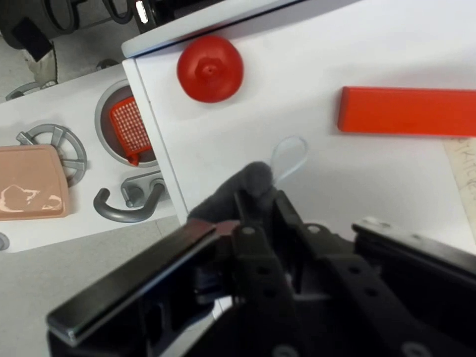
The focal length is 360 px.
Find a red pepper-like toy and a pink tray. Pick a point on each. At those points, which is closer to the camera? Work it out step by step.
Red pepper-like toy: pixel (209, 70), depth: about 20.8 cm
Pink tray: pixel (9, 184), depth: about 69.7 cm
Compare the depths: 20.8 < 69.7
Closer: red pepper-like toy
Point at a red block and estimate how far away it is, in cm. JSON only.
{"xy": [420, 111], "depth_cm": 23.0}
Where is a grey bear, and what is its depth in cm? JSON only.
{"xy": [224, 201], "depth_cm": 16.8}
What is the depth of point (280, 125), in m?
0.259
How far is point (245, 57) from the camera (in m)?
0.246
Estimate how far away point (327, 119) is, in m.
0.253
